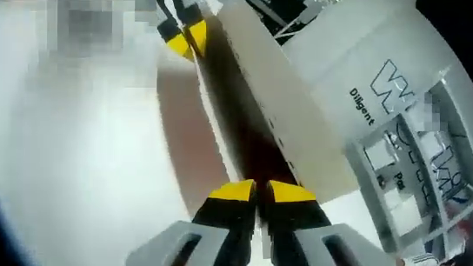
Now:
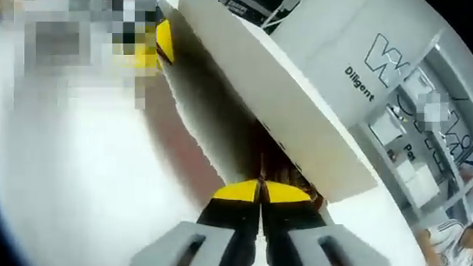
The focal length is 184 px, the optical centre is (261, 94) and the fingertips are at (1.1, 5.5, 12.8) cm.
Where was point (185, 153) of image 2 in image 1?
[193, 152]
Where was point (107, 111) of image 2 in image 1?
[129, 102]
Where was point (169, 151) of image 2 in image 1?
[180, 149]
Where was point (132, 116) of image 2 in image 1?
[151, 111]
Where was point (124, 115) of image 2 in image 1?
[144, 109]
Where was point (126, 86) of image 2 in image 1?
[150, 76]
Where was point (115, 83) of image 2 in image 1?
[140, 73]
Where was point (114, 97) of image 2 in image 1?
[137, 88]
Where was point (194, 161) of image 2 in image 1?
[199, 161]
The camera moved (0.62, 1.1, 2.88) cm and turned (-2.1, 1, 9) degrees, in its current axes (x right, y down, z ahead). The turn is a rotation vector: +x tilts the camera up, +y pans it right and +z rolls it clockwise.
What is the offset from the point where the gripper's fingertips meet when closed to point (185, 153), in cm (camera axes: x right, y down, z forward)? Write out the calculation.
Same point in image 1: (193, 152)
Lens distortion: too large to triangulate
Depth by eye ≈ 17.4 cm
Right of the camera ≈ -8.0 cm
Down from the camera ≈ 6.2 cm
Offset = (right, down, depth) - fingertips = (-8.0, 6.2, 17.4) - (1.1, 5.5, 12.8) = (-9.1, 0.7, 4.6) cm
If I closed now, would that point be between the fingertips? no
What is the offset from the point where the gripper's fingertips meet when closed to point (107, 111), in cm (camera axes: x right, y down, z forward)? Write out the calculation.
Same point in image 1: (129, 102)
Lens distortion: too large to triangulate
Depth by eye ≈ 13.4 cm
Right of the camera ≈ -15.3 cm
Down from the camera ≈ 1.7 cm
Offset = (right, down, depth) - fingertips = (-15.3, 1.7, 13.4) - (1.1, 5.5, 12.8) = (-16.4, -3.8, 0.6) cm
If I closed now, would that point be between the fingertips? no
